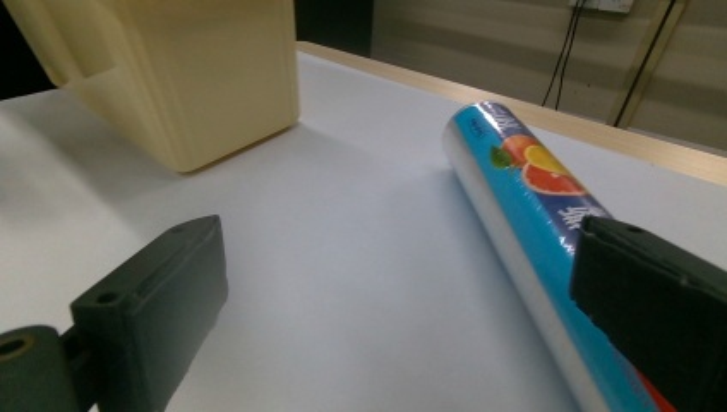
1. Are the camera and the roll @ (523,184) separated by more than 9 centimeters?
yes
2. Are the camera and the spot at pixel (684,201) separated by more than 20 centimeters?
yes
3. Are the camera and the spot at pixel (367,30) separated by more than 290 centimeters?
no
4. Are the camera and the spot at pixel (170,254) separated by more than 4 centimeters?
yes
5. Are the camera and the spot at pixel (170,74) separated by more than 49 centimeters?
no
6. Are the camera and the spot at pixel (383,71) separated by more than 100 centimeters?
no
